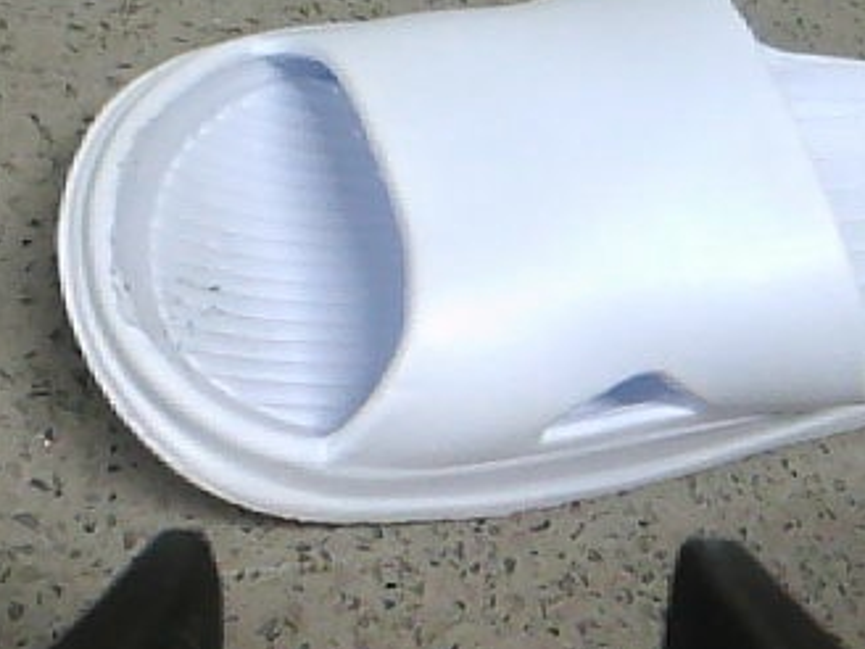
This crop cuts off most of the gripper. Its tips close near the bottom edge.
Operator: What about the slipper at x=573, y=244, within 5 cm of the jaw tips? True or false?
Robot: false
